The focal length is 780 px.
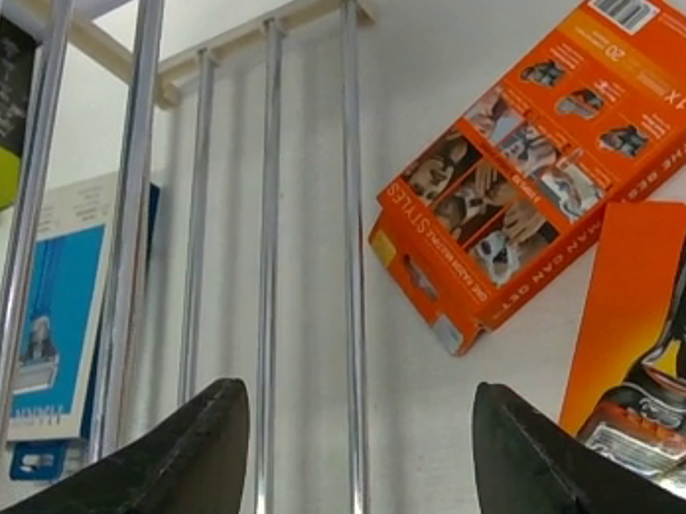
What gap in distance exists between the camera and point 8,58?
0.706m

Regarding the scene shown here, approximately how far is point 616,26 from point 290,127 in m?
0.218

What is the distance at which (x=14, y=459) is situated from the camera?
0.514m

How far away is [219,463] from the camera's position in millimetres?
120

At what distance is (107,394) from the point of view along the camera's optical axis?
0.247m

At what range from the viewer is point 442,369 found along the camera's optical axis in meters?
0.396

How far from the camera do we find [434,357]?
40.0 centimetres

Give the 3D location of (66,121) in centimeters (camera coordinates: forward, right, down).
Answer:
(66.7, -23.5, -11.5)

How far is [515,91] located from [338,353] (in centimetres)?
17.0

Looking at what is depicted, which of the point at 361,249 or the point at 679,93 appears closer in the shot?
the point at 679,93

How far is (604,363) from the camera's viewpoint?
12.95 inches

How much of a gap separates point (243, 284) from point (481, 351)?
0.559 ft

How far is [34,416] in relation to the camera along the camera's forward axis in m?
0.499

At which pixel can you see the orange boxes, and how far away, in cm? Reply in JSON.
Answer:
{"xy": [562, 144], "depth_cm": 37.8}

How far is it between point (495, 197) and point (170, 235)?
0.822ft

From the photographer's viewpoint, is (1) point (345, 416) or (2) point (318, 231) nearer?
(1) point (345, 416)

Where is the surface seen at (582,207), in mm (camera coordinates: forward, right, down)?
(361, 112, -23)

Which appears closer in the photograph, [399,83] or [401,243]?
[401,243]
